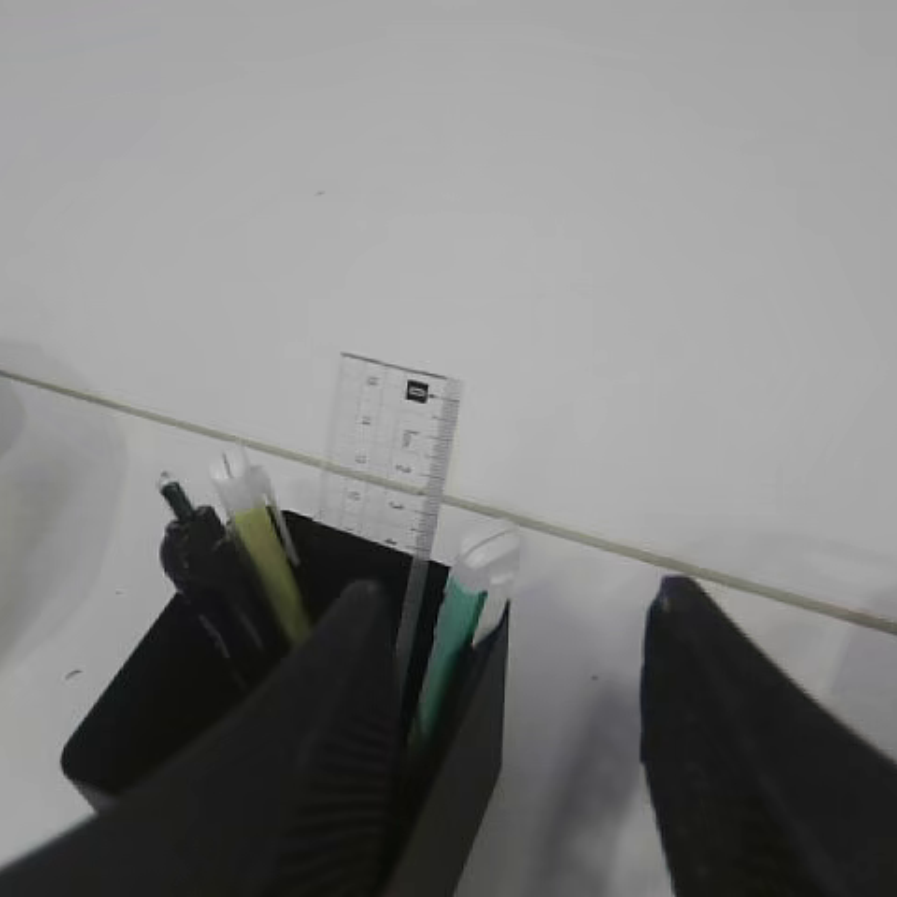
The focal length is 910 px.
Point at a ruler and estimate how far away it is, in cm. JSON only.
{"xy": [393, 428], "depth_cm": 21.6}
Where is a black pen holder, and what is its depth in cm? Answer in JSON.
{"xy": [172, 690], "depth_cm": 22.0}
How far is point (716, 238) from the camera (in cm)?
48.0
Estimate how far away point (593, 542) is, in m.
0.35
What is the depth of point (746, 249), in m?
0.47
